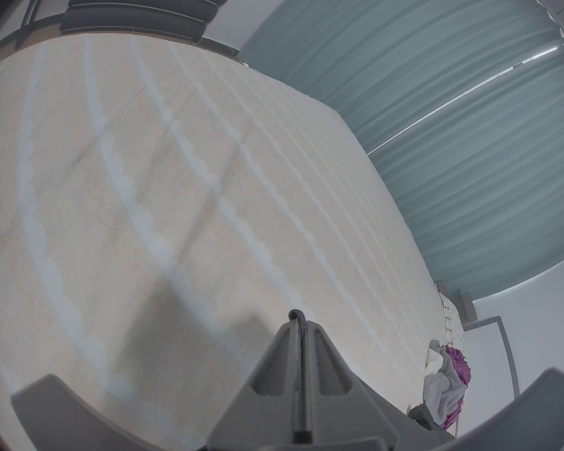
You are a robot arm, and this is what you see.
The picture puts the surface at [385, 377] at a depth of 220mm.
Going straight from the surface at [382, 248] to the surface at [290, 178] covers 343mm.
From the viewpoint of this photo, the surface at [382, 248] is 452mm away.
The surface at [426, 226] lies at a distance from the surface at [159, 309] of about 1669mm.
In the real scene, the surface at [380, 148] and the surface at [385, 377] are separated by 1431mm, point to point.
